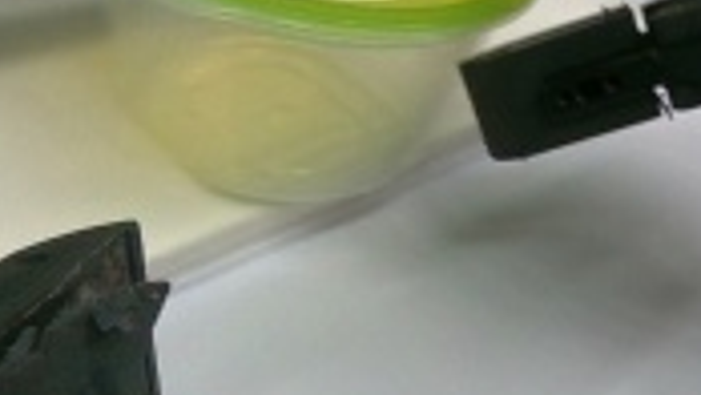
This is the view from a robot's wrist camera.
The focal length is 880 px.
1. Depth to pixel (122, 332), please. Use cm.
about 8.4 cm
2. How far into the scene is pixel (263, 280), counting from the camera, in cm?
about 22.0 cm
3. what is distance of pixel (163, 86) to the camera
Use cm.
about 21.5 cm
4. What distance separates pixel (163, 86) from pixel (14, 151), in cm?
about 3.7 cm
